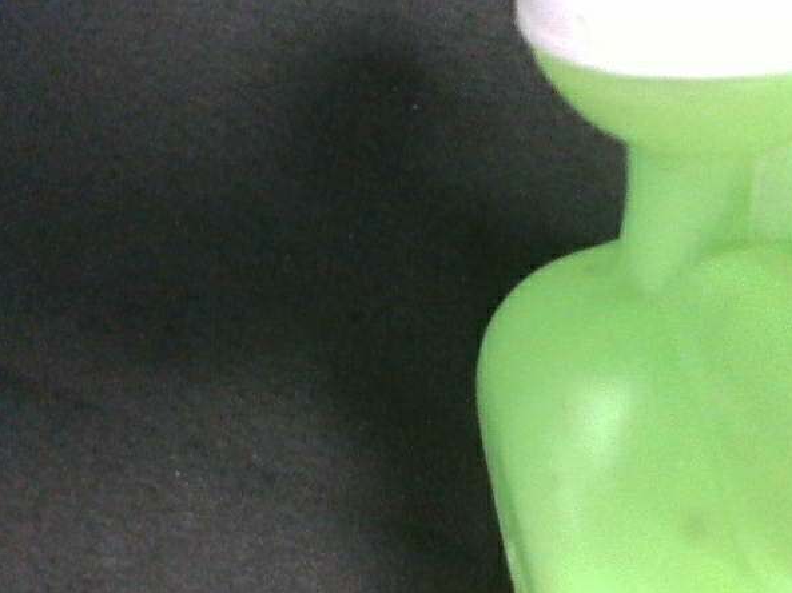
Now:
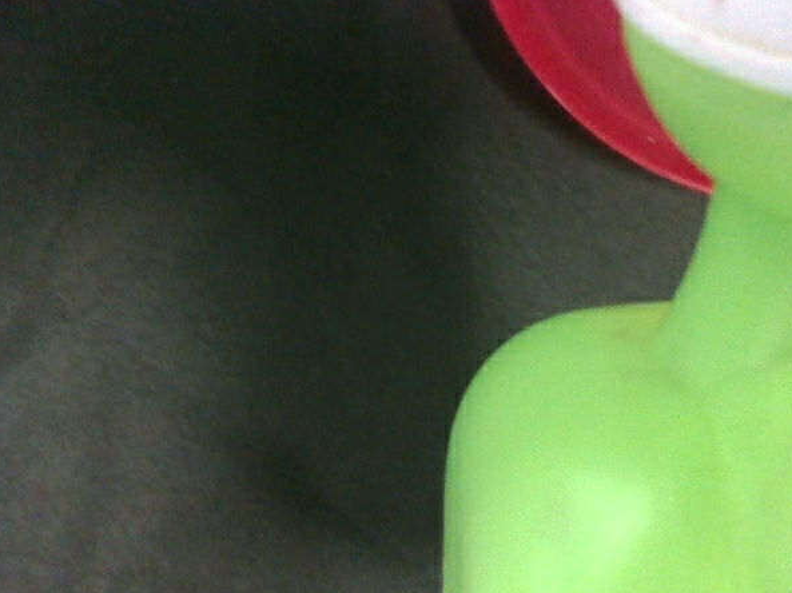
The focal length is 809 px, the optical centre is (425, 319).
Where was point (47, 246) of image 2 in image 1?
out of view
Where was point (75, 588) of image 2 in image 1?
out of view
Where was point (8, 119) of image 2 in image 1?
out of view
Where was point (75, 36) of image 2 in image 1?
out of view
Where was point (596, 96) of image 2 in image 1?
out of view
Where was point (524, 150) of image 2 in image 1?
out of view
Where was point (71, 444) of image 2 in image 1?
out of view
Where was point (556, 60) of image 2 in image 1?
out of view
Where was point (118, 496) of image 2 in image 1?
out of view
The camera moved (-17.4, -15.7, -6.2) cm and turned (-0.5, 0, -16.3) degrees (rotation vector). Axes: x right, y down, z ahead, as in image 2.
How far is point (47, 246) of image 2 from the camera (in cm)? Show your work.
In image 1: out of view, so can't triangulate
Depth by eye: about 23.9 cm
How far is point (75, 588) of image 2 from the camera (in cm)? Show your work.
In image 1: out of view, so can't triangulate
Depth by eye: about 24.0 cm
